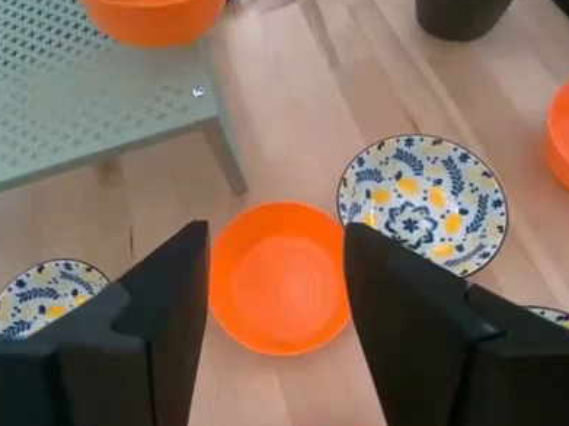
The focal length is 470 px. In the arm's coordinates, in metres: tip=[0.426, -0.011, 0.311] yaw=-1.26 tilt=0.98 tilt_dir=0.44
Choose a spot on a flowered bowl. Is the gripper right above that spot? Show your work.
Flowered bowl: at (421, 202)
Going straight down, the gripper lands at: (328, 424)
Gap right in the image ≈ 0.098 m
Gap up in the image ≈ 0.166 m
Image right, in the arm's axes = (cos(yaw), sin(yaw)) = (cos(-1.26), sin(-1.26)) = (0.306, -0.952)
Image up, in the arm's axes = (-sin(yaw), cos(yaw)) = (0.952, 0.306)
Move = gap right * image right + gap up * image up = 0.098 * (0.306, -0.952) + 0.166 * (0.952, 0.306) = (0.188, -0.043) m
Target = tip + move = (0.426, -0.011) + (0.188, -0.043) = (0.614, -0.054) m
Length of the move = sqrt(0.188^2 + (-0.043)^2) = 0.193 m
Lined up (within 0.02 m)? 0.193 >= 0.02, so no
